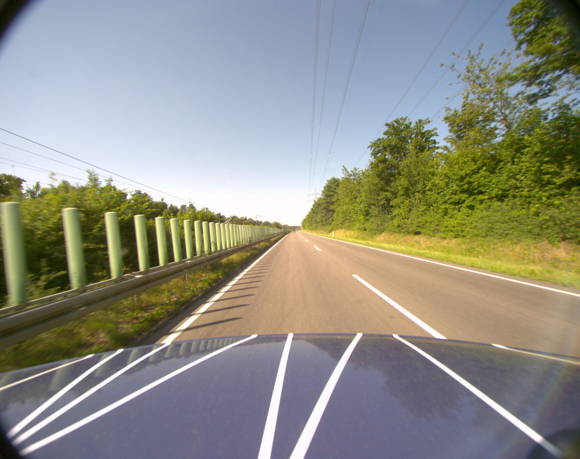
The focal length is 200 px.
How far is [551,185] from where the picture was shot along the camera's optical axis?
9.38m

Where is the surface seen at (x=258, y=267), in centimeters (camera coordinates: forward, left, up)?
(921, 146, -163)

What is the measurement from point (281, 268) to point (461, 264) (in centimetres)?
727

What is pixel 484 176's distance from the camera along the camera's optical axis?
11257mm

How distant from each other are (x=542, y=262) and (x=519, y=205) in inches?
135

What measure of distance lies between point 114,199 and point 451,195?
17062mm

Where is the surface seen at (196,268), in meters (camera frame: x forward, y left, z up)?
(6.08, 2.83, -1.10)

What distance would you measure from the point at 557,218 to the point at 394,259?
566 cm

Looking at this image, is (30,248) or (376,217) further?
(376,217)

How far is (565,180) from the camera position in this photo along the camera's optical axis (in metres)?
7.48

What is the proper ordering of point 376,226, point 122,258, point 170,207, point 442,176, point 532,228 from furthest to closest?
point 170,207
point 376,226
point 442,176
point 532,228
point 122,258

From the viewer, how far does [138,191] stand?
55057mm

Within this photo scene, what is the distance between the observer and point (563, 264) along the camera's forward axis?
6.61m

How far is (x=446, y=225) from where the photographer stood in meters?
13.4

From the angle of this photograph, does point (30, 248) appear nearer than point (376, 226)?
Yes

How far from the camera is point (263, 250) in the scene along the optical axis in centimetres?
1629

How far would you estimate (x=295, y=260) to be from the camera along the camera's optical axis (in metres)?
11.2

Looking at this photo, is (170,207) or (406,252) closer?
(406,252)

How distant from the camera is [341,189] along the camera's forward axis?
4290cm

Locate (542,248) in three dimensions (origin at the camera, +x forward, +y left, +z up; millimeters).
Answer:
(7929, -9792, -662)

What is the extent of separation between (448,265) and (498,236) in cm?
386

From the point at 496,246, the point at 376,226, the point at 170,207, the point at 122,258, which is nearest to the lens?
the point at 122,258

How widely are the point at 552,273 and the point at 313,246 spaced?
13.8 m
